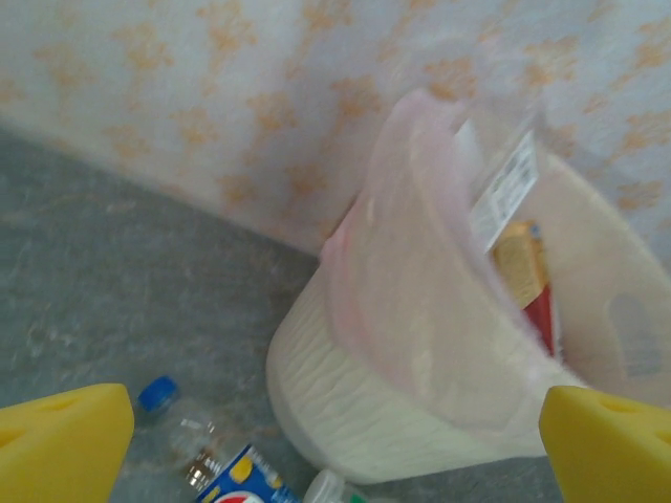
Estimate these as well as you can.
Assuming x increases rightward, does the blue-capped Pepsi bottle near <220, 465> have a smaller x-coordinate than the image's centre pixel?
yes
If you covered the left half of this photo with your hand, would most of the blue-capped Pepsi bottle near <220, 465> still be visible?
no
